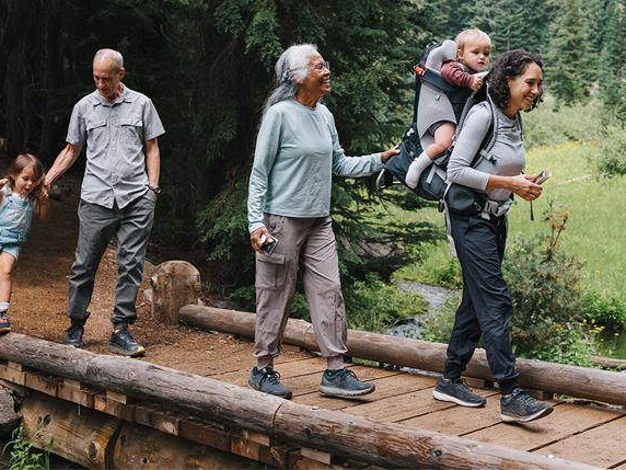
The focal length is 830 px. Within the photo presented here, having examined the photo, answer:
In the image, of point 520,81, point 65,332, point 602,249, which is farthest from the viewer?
point 602,249

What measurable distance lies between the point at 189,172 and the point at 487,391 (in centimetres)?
670

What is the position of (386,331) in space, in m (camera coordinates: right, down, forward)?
(1.04, 1.36, 11.78)

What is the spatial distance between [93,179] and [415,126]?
2.59 m

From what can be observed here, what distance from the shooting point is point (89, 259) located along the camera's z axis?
248 inches

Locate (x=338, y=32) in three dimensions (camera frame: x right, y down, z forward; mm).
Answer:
(299, -2353, 9680)

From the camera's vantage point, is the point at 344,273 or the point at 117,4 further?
the point at 117,4

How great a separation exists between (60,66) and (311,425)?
12432 millimetres

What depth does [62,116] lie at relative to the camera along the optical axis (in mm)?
13370

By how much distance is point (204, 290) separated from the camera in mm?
10837

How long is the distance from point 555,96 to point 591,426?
44884mm

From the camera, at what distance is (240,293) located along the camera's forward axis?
33.0 ft

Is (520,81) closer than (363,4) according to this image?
Yes

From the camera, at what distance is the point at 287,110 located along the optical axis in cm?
494

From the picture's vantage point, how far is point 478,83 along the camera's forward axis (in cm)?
477

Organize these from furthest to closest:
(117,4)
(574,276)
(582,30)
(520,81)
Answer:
(582,30) > (117,4) > (574,276) > (520,81)

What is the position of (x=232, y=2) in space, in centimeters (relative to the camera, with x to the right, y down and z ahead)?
(-91, -262, 939)

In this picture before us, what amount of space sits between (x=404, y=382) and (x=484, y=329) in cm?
130

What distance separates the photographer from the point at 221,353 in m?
7.04

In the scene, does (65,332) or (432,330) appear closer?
(65,332)

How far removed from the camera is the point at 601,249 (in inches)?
717

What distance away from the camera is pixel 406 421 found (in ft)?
16.0

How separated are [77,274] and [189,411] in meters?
1.64
